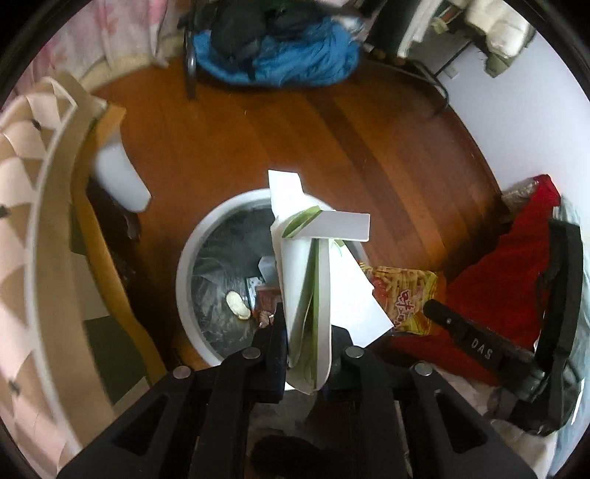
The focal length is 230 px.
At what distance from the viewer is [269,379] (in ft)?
0.218

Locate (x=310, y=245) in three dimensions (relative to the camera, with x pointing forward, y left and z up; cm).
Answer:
(9.0, -0.5, 0.1)

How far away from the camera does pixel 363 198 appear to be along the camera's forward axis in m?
0.649

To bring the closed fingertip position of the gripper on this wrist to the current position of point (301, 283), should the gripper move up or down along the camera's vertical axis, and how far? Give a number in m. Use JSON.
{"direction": "up", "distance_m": 0.021}

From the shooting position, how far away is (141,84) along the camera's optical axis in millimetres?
502

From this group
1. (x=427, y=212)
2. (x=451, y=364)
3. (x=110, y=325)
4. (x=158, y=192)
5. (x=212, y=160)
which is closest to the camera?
(x=110, y=325)

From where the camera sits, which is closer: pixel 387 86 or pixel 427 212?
pixel 427 212

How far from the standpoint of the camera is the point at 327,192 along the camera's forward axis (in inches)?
24.16

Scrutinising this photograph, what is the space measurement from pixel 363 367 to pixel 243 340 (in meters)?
0.294

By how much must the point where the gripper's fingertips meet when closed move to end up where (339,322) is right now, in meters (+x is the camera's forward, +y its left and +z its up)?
(0.002, -0.026, -0.010)

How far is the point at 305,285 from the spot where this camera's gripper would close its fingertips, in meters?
0.044

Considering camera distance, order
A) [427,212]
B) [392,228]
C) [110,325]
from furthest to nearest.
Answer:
1. [427,212]
2. [392,228]
3. [110,325]

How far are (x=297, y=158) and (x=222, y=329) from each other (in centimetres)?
49.6

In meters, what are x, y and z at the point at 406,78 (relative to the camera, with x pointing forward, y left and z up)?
(0.996, -0.688, 1.075)

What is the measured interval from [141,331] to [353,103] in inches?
37.75

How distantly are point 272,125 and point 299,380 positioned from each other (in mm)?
680

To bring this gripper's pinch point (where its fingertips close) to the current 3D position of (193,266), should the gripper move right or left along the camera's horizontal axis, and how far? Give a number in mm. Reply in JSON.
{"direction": "left", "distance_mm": 118}

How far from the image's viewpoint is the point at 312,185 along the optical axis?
0.605 meters

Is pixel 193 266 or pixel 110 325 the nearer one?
pixel 110 325

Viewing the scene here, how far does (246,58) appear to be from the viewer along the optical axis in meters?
0.442

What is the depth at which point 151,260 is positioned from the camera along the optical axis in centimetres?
44.2

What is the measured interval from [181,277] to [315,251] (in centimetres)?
19.3

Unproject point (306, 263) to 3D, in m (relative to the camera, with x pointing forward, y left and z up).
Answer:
(0.091, -0.004, -0.006)

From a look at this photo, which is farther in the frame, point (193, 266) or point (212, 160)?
point (212, 160)

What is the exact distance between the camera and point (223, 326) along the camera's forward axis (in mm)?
310

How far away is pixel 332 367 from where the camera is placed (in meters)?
0.072

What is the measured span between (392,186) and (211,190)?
568 mm
